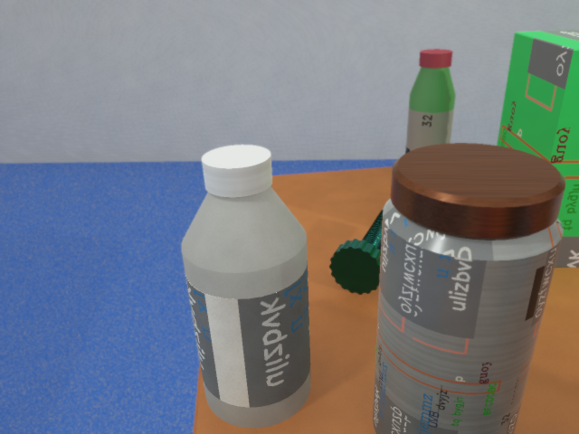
The camera sees the bottle at [431, 101] at a depth of 0.46 m.
The bolt at [359, 261] appears at a camera distance of 0.33 m.
From the look of it, pixel [494, 355] is 0.18 m from the camera.
